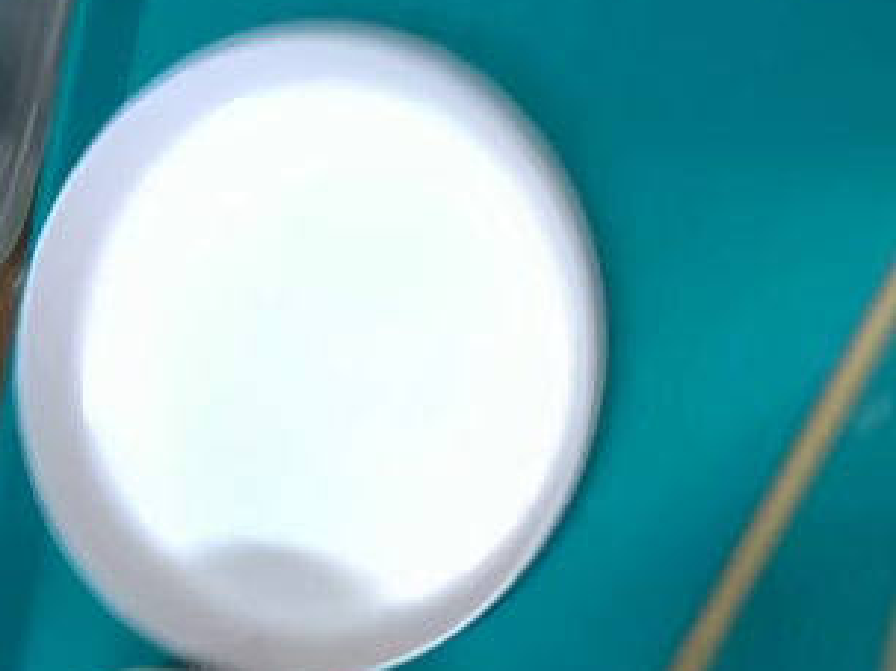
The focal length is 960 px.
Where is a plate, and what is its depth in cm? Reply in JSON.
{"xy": [311, 323], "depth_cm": 27.5}
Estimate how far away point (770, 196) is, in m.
0.25
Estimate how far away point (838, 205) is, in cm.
24.8
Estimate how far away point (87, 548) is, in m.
0.29
